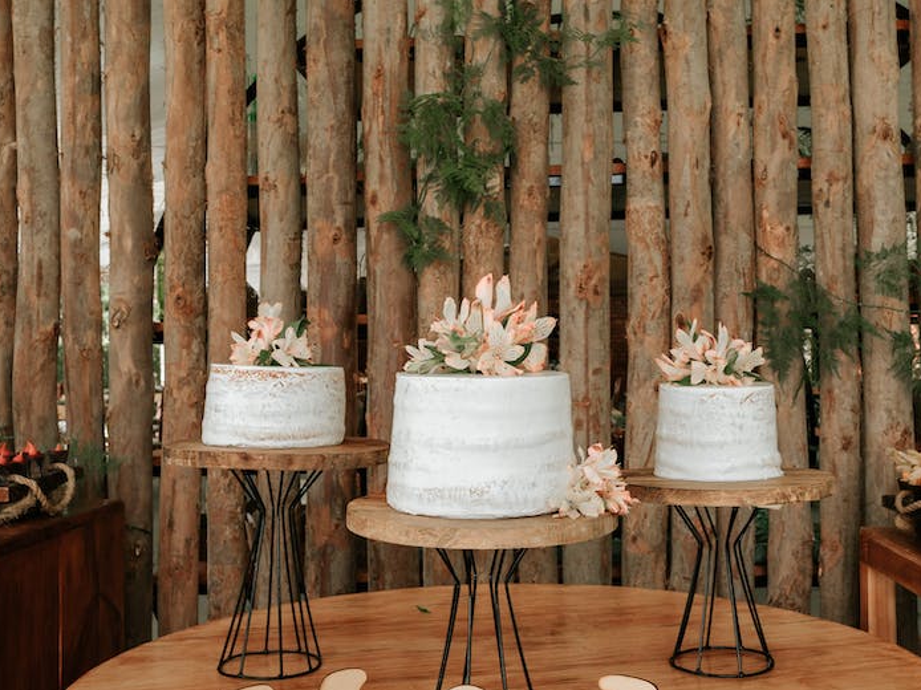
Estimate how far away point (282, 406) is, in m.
2.04
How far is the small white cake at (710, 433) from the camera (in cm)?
197.6
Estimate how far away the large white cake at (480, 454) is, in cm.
160.7
